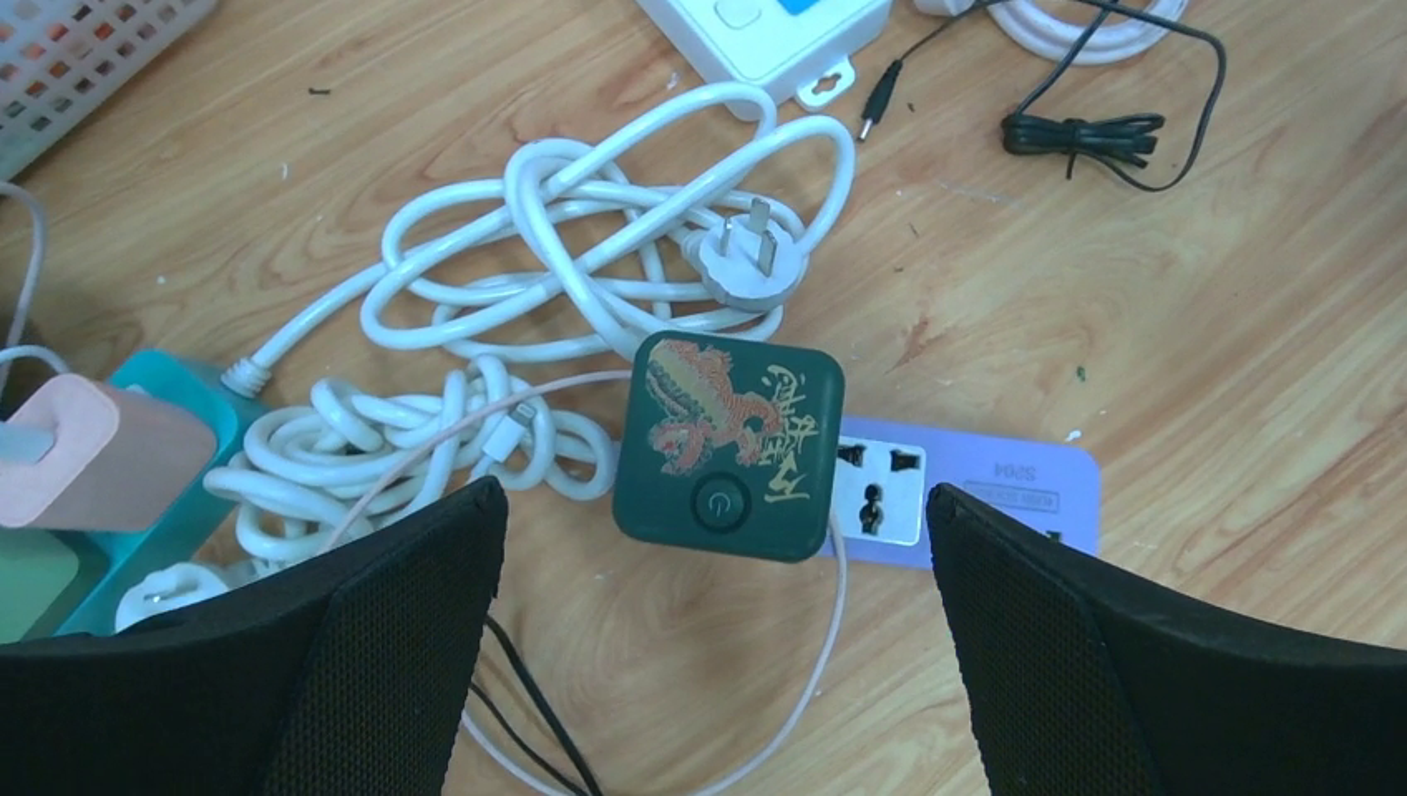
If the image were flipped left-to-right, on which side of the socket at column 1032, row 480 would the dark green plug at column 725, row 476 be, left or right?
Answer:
right
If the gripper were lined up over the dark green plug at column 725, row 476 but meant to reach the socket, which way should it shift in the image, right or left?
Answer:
right
